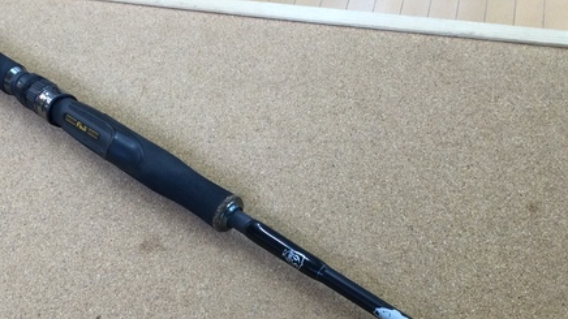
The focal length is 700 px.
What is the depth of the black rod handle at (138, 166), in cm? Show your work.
Opposite edges: (54, 105), (226, 211)
Real size ~ 15.3 cm
Size in the image = sqrt((226 - 54)**2 + (211 - 105)**2) = 202 px
Depth = focal length * real size / size in the image = 700 * 15.3 / 202 = 53.0 cm
